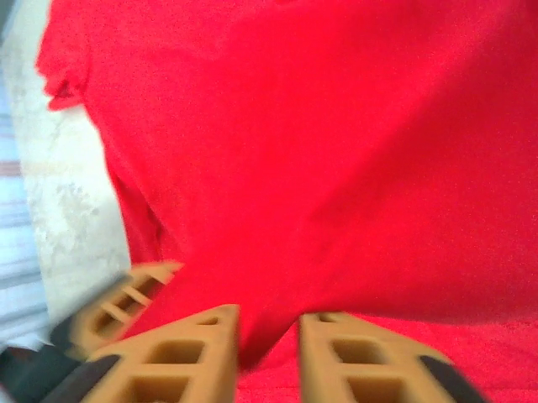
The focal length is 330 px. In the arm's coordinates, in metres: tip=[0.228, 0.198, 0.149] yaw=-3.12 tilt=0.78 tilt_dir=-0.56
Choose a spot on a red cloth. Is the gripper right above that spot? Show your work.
Red cloth: at (249, 182)
Where the gripper would land: (408, 246)
Error right in the picture ≈ -0.122 m
Error up in the picture ≈ 0.036 m
Picture right, in the arm's axes = (cos(yaw), sin(yaw)) = (cos(-3.12), sin(-3.12)) = (-1.000, -0.022)
Picture up, in the arm's axes = (-sin(yaw), cos(yaw)) = (0.022, -1.000)
Move = error right × picture right + error up × picture up = -0.122 × (-1.000, -0.022) + 0.036 × (0.022, -1.000) = (0.123, -0.033) m
New position = tip + move = (0.228, 0.198) + (0.123, -0.033) = (0.351, 0.165) m
Distance to move = √(0.123² + (-0.033)²) = 0.127 m
Lined up (within 0.02 m)? 0.127 ≥ 0.02, so no
